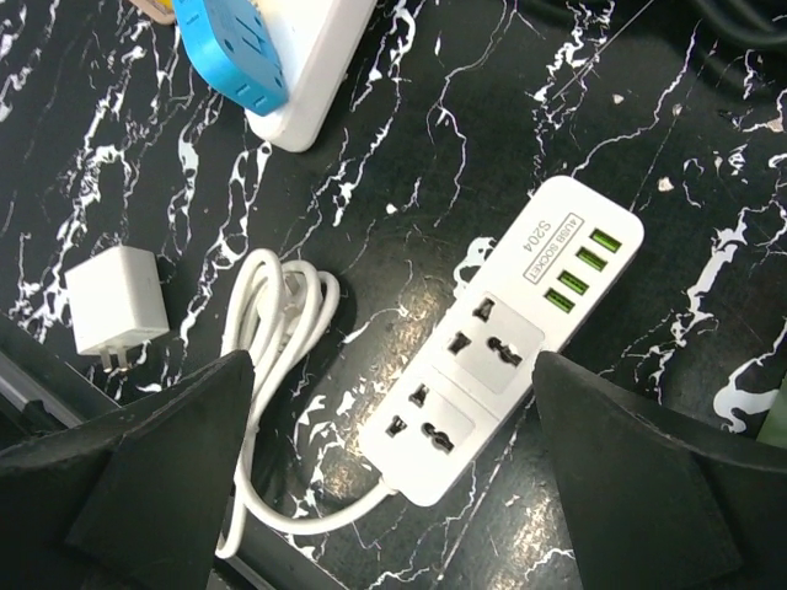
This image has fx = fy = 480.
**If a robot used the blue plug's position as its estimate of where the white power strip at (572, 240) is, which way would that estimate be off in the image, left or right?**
left

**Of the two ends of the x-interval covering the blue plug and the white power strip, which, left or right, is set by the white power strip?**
right

